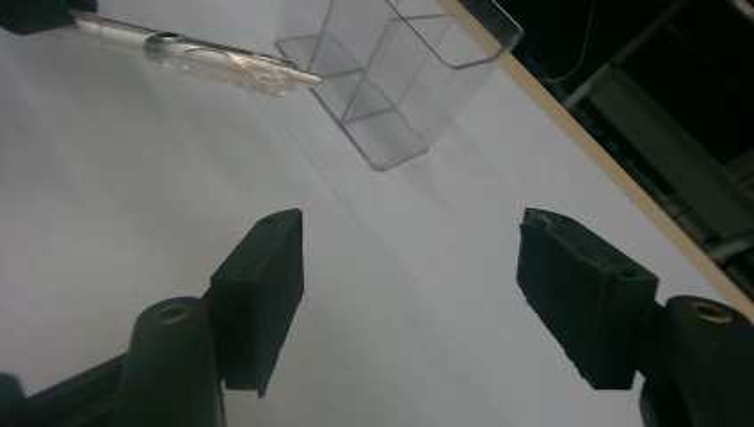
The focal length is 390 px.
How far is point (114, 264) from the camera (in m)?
0.160
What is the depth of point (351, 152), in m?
0.251
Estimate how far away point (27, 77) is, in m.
0.187
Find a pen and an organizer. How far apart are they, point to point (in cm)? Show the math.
Pen: at (262, 73), depth ≈ 14.7 cm
Organizer: at (397, 57), depth ≈ 20.3 cm
Offset in the image plane ≈ 6.2 cm
Depth offset = 20.3 - 14.7 = 5.6 cm
Total distance = √(offset in the image plane² + depth offset²) = √(6.2² + 5.6²) = 8.4 cm
